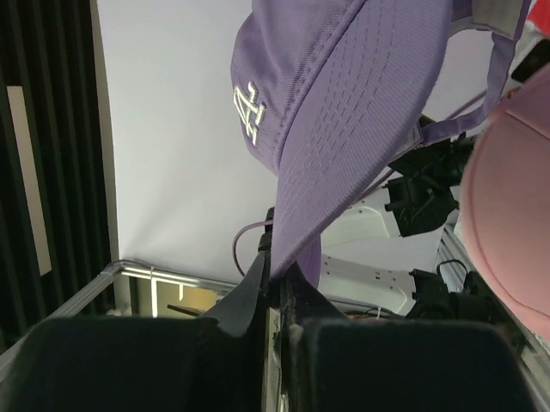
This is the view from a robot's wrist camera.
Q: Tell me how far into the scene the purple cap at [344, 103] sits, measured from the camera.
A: Around 9.4 centimeters.
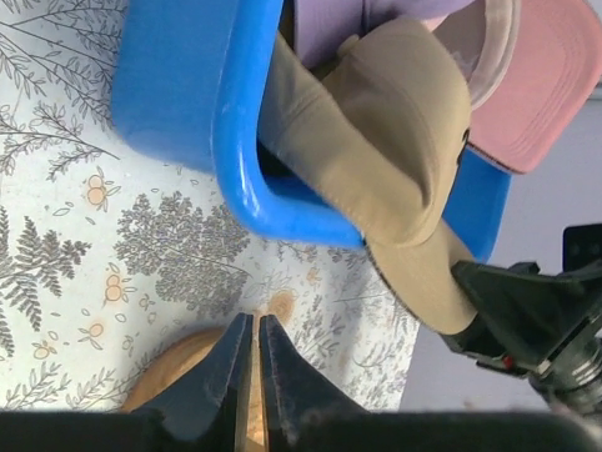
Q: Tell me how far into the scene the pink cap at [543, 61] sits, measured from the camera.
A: Around 45.3 centimeters.
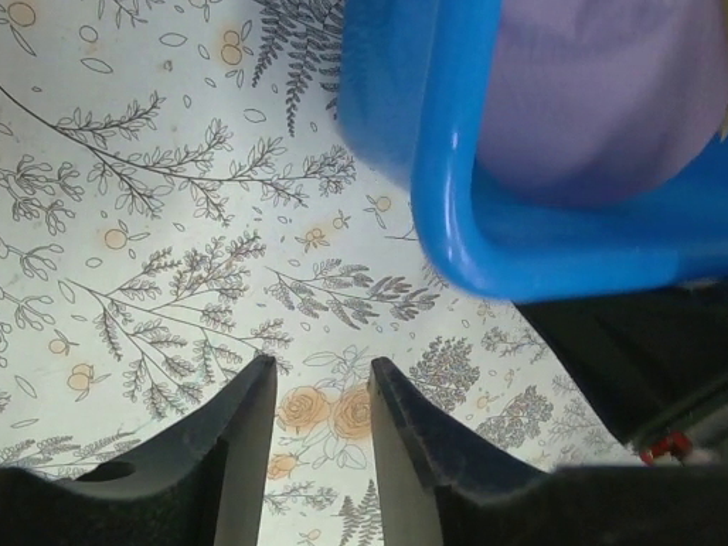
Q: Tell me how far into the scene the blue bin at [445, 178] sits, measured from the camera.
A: Around 13.7 centimeters.
